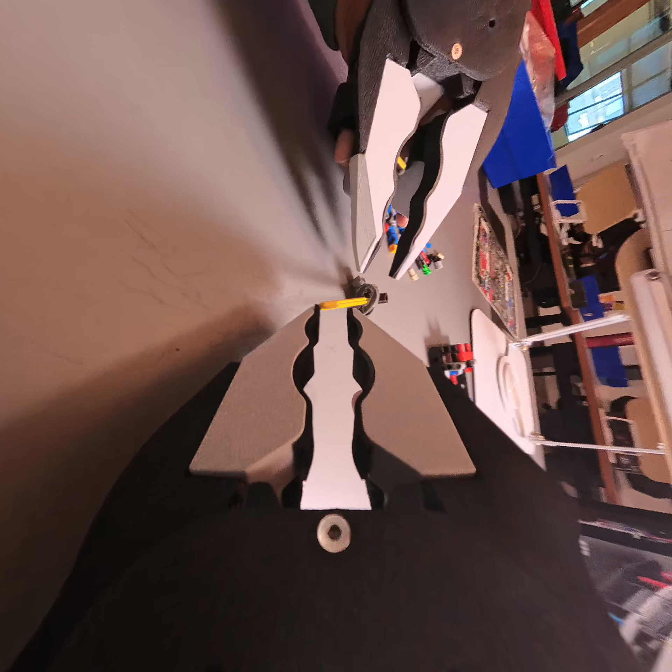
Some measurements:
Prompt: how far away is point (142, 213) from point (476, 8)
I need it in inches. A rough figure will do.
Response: 7 inches

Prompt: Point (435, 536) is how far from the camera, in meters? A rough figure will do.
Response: 0.05 meters

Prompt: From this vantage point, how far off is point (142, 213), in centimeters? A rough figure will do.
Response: 12 centimeters

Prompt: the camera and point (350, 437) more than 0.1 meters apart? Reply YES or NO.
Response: YES

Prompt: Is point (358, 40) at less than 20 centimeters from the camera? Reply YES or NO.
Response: YES

